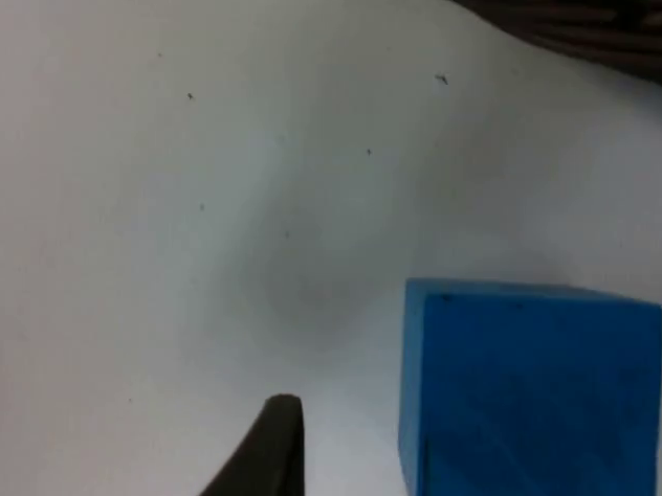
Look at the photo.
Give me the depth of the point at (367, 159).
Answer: I'd say 18.8 centimeters.
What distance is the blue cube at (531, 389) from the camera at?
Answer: The camera is 13.3 centimeters from the blue cube at (531, 389).
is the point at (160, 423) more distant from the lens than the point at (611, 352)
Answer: yes
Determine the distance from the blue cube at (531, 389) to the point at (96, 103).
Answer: 14.4 centimeters
